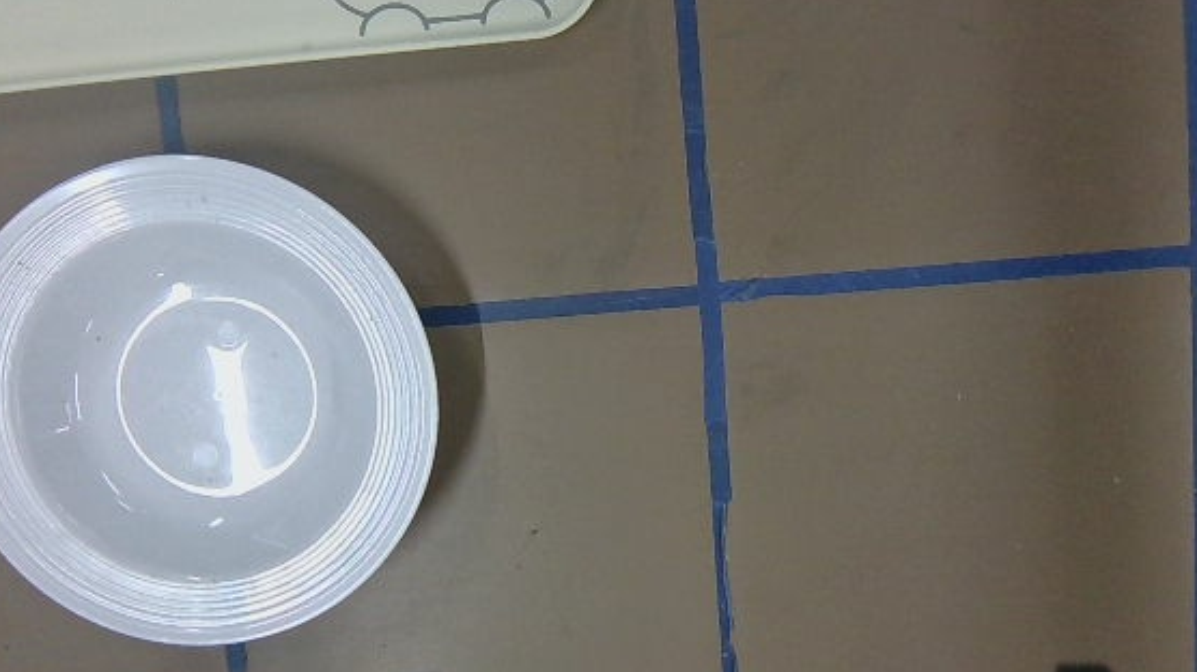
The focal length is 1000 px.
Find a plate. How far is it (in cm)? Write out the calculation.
Position in the image: (205, 386)
Edges: (206, 158), (206, 642)
Size in the image = 642 - 158 = 484 px
Physical size ≈ 22.4 cm
Depth = focal length * physical size / size in the image = 1000 * 22.4 / 484 = 46.3 cm
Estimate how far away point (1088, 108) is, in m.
0.473
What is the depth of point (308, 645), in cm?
49.4
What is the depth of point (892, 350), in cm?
48.4
